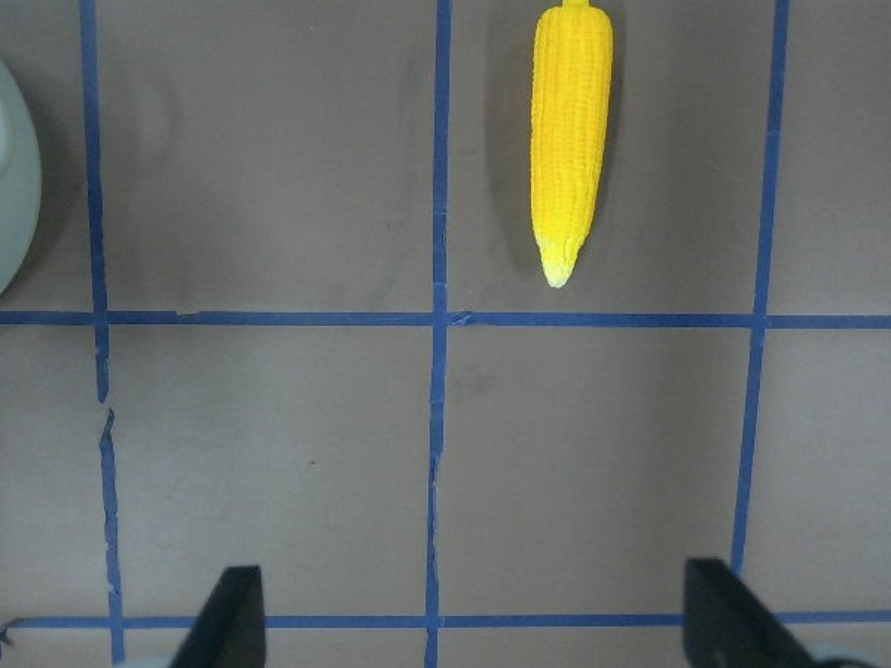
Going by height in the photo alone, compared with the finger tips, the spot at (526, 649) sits lower.
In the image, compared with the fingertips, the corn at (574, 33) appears higher.
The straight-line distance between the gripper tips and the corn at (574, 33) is 38.2 centimeters.
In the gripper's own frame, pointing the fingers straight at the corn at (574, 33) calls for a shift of 8.5 centimeters to the right and 21.6 centimeters up.
